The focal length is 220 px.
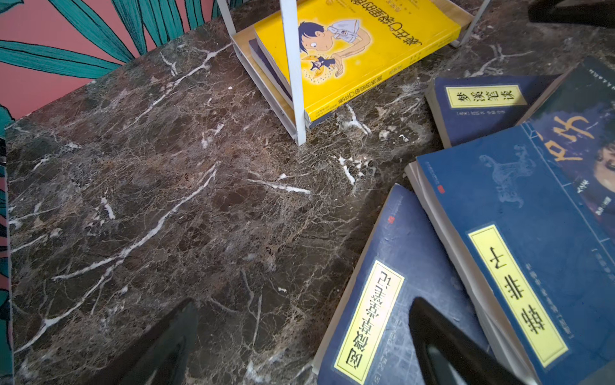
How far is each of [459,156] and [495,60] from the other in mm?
217

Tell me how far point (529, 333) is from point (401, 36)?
0.293 meters

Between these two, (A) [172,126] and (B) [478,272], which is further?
(A) [172,126]

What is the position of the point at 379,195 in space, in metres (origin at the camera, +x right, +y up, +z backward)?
(0.094, -0.011, -0.260)

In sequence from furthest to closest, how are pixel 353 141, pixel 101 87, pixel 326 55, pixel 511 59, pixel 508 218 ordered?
pixel 101 87, pixel 511 59, pixel 353 141, pixel 326 55, pixel 508 218

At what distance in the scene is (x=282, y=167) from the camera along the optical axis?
286 mm

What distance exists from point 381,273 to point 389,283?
0.034 feet

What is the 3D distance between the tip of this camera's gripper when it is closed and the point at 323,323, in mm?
150

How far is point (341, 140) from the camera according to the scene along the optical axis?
292 mm

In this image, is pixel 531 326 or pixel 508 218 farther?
pixel 508 218

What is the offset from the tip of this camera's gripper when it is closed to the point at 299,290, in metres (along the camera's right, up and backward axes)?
(0.000, -0.054, -0.138)

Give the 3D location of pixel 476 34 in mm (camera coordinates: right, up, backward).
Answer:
(274, 219, -335)

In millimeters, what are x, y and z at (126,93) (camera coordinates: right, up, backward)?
(-294, 146, -365)

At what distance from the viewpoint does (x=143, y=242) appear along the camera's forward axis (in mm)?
269

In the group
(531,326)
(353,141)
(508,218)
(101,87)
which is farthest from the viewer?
(101,87)

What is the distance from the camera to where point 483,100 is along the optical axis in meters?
0.269

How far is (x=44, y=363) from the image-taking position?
231mm

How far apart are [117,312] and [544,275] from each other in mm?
418

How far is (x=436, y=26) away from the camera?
25.9 centimetres

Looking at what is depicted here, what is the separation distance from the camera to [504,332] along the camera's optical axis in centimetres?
16.7

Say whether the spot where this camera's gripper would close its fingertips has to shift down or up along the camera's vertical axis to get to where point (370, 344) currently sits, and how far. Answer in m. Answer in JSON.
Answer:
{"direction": "down", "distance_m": 0.079}

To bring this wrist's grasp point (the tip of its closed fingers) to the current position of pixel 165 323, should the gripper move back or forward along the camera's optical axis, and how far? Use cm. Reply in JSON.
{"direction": "back", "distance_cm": 1.7}

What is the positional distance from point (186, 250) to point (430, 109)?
0.360m

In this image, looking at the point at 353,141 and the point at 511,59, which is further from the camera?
the point at 511,59

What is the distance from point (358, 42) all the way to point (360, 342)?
0.982ft

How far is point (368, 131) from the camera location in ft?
0.960

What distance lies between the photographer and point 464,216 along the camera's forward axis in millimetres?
191
